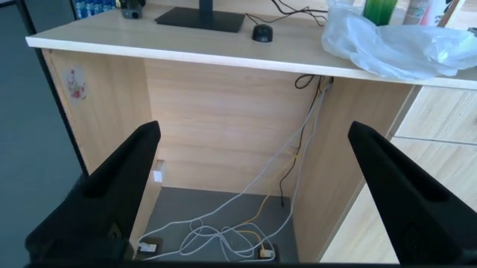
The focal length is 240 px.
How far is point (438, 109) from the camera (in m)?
0.527
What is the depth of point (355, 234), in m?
0.804
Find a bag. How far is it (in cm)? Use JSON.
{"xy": [406, 52], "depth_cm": 39.9}
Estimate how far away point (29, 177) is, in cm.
127.1
